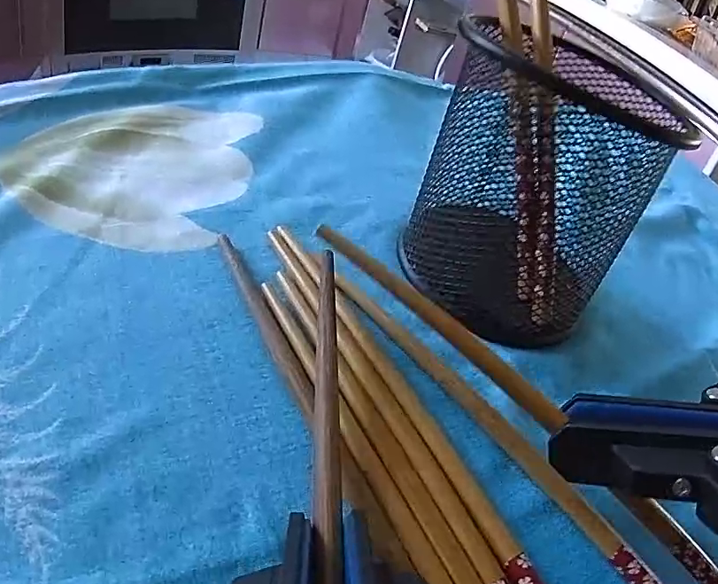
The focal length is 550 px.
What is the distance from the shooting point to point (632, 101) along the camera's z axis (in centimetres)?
18.1

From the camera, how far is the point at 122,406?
13.2 cm

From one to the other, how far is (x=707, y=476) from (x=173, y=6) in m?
2.319

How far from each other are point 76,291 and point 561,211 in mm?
152

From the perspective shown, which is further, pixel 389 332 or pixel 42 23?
pixel 42 23

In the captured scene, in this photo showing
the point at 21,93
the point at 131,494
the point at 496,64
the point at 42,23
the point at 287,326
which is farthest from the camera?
the point at 42,23

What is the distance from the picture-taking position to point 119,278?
16.6cm

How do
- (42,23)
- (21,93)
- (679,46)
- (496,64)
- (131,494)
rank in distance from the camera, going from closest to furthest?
1. (131,494)
2. (496,64)
3. (21,93)
4. (679,46)
5. (42,23)

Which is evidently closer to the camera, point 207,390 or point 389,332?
point 207,390

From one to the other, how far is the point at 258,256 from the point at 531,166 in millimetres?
96

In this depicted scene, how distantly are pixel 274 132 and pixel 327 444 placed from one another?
0.597 feet

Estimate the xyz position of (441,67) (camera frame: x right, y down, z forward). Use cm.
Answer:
(23.7, -64.3, 145.0)

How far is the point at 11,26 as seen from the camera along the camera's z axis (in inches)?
55.92

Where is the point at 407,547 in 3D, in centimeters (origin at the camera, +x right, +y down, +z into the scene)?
(1.2, 6.1, 12.0)

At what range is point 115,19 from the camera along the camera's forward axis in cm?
186.4

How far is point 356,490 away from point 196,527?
4.1 cm

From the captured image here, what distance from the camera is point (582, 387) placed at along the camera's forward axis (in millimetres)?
179

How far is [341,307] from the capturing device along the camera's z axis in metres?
0.178

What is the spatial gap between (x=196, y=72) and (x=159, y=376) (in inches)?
8.52

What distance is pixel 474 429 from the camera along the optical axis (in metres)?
0.154

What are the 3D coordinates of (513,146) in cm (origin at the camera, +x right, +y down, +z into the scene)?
(4.5, -4.3, 15.2)

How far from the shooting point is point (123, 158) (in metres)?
0.219

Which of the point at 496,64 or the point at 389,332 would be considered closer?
the point at 496,64
